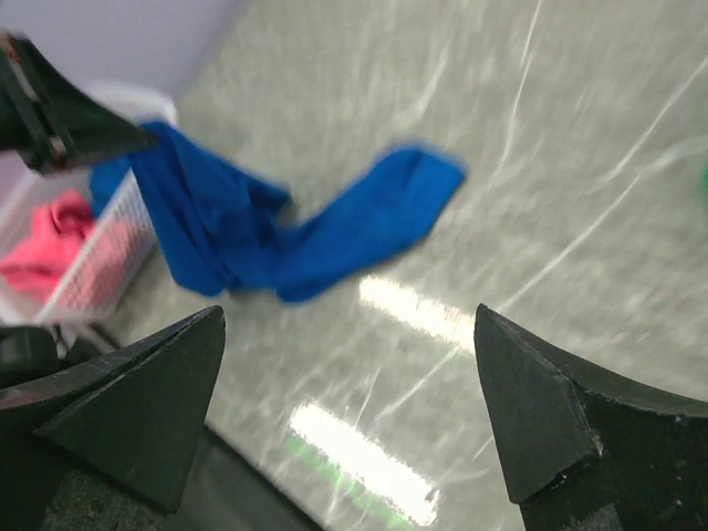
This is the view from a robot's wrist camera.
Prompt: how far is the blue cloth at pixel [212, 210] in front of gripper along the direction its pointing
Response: 25.7 cm.

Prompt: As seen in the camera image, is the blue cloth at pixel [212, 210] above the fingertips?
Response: Yes.

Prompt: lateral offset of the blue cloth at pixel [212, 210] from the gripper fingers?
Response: 15.6 cm left.

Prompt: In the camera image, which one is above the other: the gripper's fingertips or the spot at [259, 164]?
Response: The spot at [259, 164].

